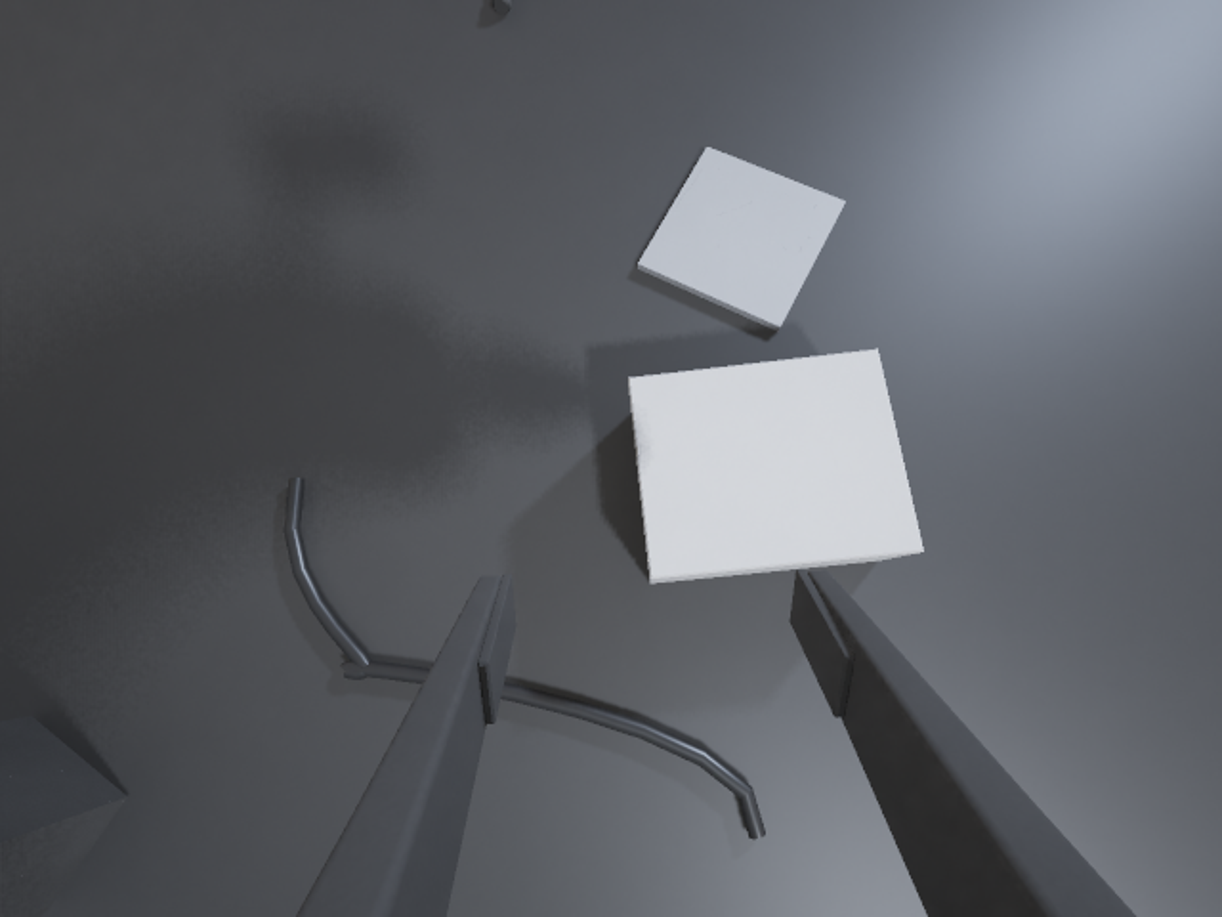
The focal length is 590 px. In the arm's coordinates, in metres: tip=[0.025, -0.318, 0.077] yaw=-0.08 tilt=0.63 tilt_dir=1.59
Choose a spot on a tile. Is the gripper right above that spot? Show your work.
Tile: pixel (741, 237)
Spot straight below the gripper: (652, 601)
Gap right in the image ≈ 0.049 m
Gap up in the image ≈ 0.172 m
Image right, in the arm's axes = (cos(yaw), sin(yaw)) = (cos(-0.08), sin(-0.08)) = (0.997, -0.080)
Image up, in the arm's axes = (-sin(yaw), cos(yaw)) = (0.080, 0.997)
Move = gap right · image right + gap up · image up = 0.049 · (0.997, -0.080) + 0.172 · (0.080, 0.997) = (0.063, 0.168) m
Goal = tip + move = (0.025, -0.318) + (0.063, 0.168) = (0.088, -0.150) m
Length of the move = √(0.063² + 0.168²) = 0.179 m
Lined up (within 0.02 m)? 0.179 ≥ 0.02, so no
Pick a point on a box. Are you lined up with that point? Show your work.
Box: pixel (770, 467)
Spot straight below the gripper: (652, 601)
Gap right in the image ≈ 0.045 m
Gap up in the image ≈ 0.048 m
Image right, in the arm's axes = (cos(yaw), sin(yaw)) = (cos(-0.08), sin(-0.08)) = (0.997, -0.080)
Image up, in the arm's axes = (-sin(yaw), cos(yaw)) = (0.080, 0.997)
Move = gap right · image right + gap up · image up = 0.045 · (0.997, -0.080) + 0.048 · (0.080, 0.997) = (0.049, 0.044) m
Goal = tip + move = (0.025, -0.318) + (0.049, 0.044) = (0.074, -0.274) m
Length of the move = √(0.049² + 0.044²) = 0.066 m
Lined up (within 0.02 m)? 0.066 ≥ 0.02, so no
